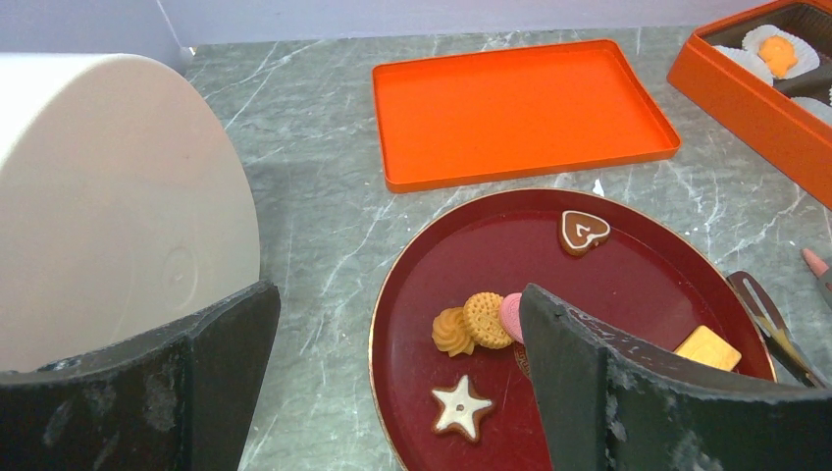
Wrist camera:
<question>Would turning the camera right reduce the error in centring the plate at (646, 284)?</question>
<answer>yes</answer>
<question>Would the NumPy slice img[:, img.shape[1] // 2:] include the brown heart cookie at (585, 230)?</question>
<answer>yes</answer>
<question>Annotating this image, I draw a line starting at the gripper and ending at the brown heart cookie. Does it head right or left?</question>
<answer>right</answer>
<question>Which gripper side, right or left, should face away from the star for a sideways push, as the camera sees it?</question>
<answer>left</answer>
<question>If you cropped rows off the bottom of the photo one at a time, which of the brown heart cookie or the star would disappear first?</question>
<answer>the star</answer>
